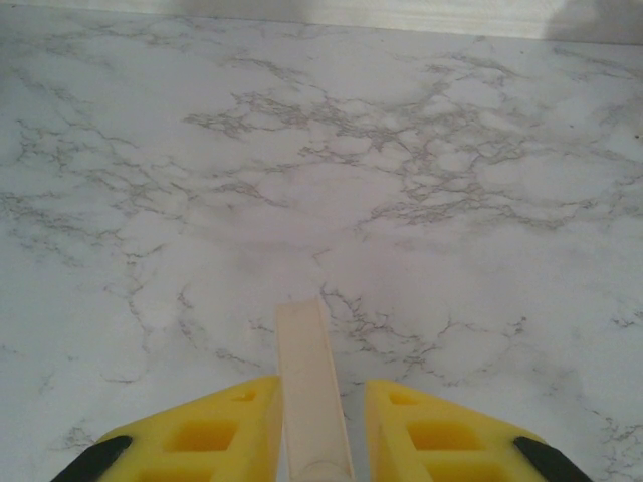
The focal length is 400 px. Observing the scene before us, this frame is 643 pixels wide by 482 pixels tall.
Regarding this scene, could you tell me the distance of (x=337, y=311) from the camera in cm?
28.0

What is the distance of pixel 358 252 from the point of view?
0.305 metres

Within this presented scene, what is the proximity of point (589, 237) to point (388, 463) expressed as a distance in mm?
329

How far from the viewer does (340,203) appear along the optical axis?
32.8 cm

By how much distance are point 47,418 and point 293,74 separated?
14.06 inches

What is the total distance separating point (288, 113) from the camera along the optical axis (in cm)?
37.9

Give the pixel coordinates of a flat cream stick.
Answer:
(306,351)

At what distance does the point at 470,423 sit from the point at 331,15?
47.8cm

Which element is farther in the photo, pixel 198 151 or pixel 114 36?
pixel 114 36

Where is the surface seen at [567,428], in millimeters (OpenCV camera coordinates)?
(154, 115, 245)

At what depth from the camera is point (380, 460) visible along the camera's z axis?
72 mm

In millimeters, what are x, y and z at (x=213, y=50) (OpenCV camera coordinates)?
(-117, -210, 426)

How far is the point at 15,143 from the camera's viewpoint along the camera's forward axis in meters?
0.352

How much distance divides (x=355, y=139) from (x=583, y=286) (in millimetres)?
222

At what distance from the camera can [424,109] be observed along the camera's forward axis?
0.387 meters

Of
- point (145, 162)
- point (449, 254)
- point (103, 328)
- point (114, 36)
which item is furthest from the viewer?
point (114, 36)

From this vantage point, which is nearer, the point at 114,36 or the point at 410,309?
the point at 410,309

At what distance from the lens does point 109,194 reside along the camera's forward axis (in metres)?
0.326
